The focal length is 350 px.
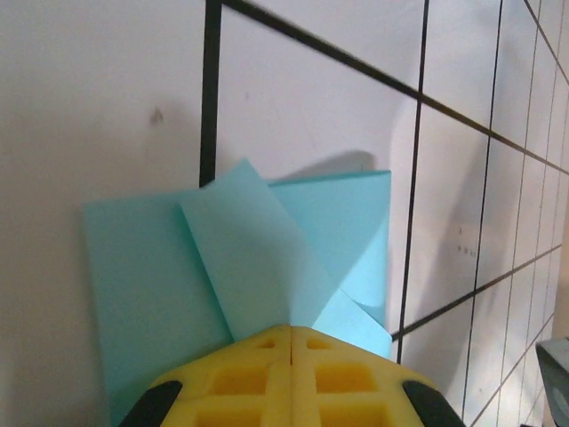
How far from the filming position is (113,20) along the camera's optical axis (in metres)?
0.06

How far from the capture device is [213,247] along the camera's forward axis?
3.05 inches

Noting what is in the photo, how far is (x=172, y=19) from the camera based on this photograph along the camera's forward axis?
0.07m

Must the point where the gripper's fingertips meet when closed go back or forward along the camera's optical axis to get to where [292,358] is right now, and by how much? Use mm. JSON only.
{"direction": "back", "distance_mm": 22}

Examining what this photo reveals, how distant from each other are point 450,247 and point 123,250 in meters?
0.17

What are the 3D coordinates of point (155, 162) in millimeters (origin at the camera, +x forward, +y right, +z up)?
(68, -25, 10)

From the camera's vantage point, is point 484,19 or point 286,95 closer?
point 286,95

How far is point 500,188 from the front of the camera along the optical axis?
244 mm

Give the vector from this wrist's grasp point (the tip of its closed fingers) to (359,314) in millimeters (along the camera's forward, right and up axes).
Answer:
(26, 25, 0)

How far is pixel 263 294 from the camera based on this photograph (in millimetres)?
88

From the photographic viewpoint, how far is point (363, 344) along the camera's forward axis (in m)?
0.12

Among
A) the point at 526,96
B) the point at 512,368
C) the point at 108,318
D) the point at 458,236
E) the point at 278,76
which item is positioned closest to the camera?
the point at 108,318

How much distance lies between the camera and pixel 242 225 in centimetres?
8.2

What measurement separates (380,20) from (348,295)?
3.66 inches

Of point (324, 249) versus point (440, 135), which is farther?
point (440, 135)

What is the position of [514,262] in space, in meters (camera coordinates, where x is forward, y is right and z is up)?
(0.294, 0.195, -0.040)

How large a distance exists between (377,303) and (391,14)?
0.10m

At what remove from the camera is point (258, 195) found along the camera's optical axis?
8.4 centimetres

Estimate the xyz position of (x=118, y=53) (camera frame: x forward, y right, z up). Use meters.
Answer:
(0.061, -0.029, 0.028)

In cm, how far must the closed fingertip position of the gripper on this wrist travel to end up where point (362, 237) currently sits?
4.4

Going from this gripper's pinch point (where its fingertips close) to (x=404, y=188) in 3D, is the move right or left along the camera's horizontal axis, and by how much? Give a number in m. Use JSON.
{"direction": "right", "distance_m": 0.047}

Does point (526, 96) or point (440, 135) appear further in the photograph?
point (526, 96)

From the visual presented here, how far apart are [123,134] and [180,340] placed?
0.142 feet

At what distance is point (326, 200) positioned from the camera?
4.06 inches

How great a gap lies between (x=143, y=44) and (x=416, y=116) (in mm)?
113

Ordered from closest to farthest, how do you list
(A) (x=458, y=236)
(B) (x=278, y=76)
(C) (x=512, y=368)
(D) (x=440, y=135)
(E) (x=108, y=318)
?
(E) (x=108, y=318)
(B) (x=278, y=76)
(D) (x=440, y=135)
(A) (x=458, y=236)
(C) (x=512, y=368)

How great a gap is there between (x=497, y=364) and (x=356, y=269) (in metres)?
0.25
